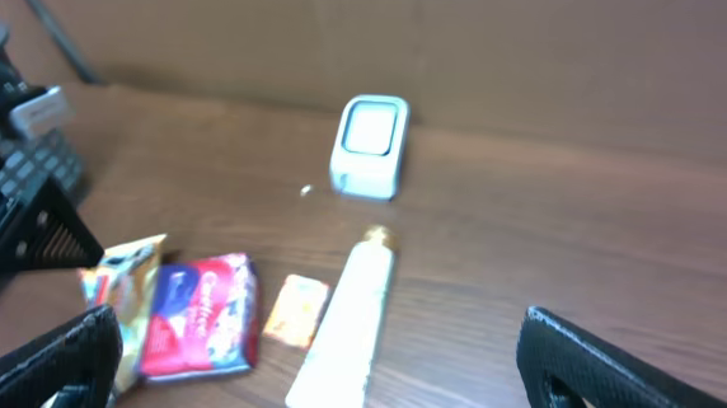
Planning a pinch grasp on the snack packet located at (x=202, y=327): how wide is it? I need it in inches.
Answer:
5 in
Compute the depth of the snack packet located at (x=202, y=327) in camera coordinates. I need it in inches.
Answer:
18 in
